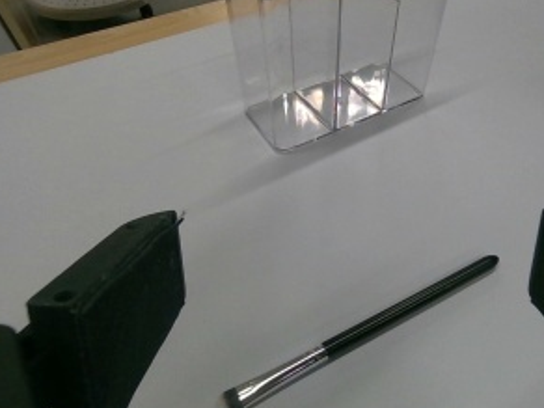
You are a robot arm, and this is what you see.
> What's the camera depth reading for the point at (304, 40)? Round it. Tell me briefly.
Roughly 8 inches.
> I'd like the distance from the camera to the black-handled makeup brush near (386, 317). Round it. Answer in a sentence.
I'd say 7 inches.
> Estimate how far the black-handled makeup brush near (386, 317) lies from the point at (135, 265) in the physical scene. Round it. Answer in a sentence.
I get 5 inches.
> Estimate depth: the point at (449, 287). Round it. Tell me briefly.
Depth: 7 inches.
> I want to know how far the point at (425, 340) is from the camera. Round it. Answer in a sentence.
The point at (425, 340) sits about 7 inches away.
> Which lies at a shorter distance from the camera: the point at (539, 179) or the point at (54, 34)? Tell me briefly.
Looks like the point at (539, 179).
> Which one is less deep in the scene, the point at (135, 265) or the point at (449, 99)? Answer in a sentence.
That would be the point at (135, 265).
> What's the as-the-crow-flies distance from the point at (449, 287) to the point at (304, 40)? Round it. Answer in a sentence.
I'd say 6 inches.
